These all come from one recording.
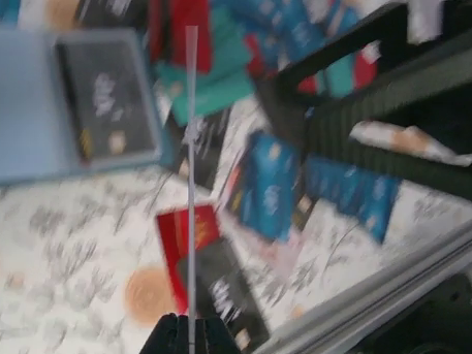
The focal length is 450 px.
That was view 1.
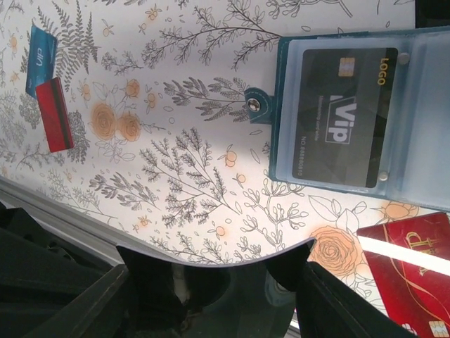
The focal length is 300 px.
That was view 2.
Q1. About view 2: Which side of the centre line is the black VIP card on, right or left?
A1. right

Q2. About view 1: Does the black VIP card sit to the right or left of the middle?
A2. left

